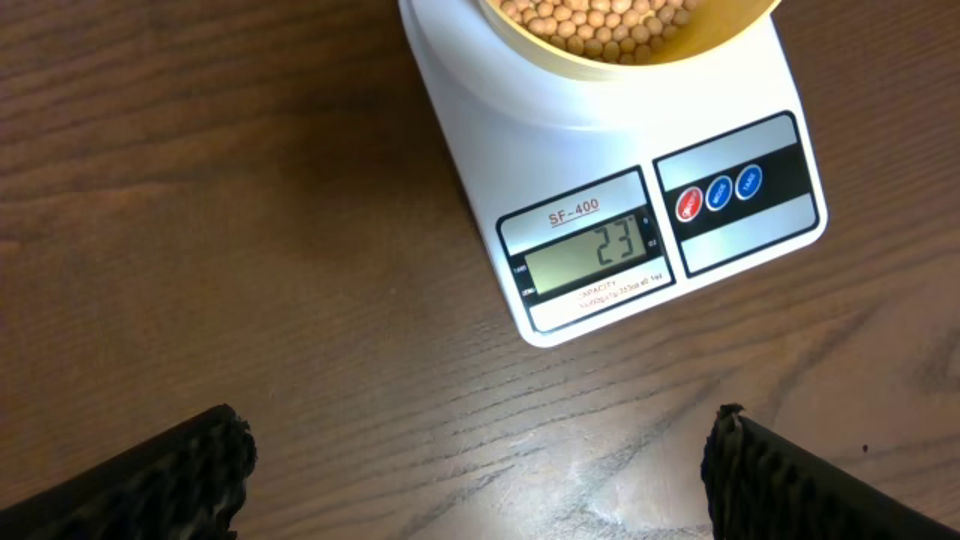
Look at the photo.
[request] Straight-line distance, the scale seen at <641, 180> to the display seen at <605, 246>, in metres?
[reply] about 0.032m
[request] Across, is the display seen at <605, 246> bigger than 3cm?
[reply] no
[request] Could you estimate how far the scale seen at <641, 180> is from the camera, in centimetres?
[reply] about 21.0cm
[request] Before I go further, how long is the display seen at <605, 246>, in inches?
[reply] about 2.0in
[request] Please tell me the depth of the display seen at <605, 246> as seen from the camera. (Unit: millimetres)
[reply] about 212mm
